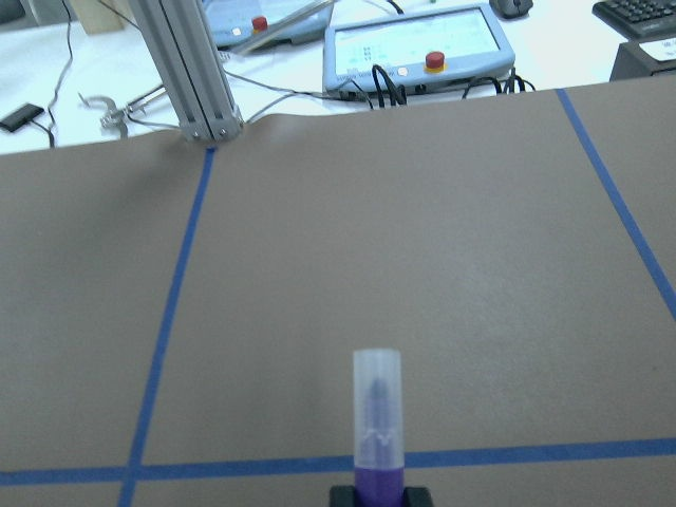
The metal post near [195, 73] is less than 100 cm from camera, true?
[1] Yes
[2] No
[1]
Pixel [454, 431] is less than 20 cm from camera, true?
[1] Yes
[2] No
[2]
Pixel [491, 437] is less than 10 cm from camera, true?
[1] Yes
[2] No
[2]
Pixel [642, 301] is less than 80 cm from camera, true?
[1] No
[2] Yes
[2]
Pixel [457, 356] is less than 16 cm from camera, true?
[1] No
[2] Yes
[1]
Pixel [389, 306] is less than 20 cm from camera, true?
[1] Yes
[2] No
[2]
